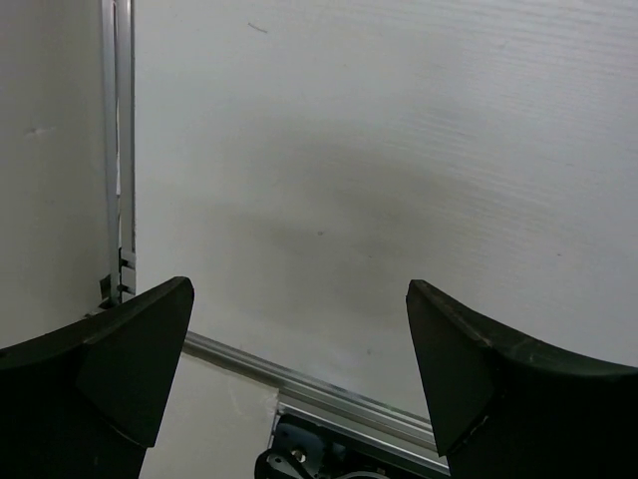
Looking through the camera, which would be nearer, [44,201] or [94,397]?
[94,397]

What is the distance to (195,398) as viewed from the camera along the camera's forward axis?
1.248 feet

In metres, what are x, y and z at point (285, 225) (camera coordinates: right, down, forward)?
(-0.019, -0.013, 0.284)

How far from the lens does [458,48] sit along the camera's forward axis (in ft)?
0.690

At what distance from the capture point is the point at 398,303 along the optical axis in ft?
0.930

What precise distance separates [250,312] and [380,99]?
19.4cm

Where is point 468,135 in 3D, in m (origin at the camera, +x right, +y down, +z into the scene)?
(0.091, -0.063, 0.226)

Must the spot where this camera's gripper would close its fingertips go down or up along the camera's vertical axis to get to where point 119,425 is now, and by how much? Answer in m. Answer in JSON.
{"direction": "down", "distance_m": 0.029}

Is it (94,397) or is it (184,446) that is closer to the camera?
(94,397)

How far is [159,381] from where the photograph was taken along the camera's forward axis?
121mm

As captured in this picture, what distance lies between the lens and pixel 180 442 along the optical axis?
1.373ft

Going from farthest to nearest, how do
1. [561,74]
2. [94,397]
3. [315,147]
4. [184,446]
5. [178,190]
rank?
[184,446], [178,190], [315,147], [561,74], [94,397]

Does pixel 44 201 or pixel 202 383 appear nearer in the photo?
pixel 44 201

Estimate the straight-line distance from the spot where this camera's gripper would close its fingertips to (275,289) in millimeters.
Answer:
163

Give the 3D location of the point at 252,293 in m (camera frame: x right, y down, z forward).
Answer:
(-0.048, 0.041, 0.318)

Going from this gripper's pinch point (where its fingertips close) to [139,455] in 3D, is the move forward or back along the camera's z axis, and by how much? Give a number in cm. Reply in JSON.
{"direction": "back", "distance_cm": 4.1}

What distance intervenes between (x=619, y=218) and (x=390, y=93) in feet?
0.489

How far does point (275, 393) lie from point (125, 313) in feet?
0.887

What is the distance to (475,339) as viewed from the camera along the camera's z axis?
0.087m

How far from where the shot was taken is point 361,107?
0.237 meters

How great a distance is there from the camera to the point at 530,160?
22.2 centimetres

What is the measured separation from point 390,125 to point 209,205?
0.473 ft

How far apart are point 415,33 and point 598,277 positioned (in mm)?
182

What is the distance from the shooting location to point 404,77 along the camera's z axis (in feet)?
0.733

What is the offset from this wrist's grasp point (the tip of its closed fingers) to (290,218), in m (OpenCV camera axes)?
(-0.010, -0.035, 0.131)

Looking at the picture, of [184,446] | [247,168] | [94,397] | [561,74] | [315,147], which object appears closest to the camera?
[94,397]

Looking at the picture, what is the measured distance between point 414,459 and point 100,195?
1.212 ft
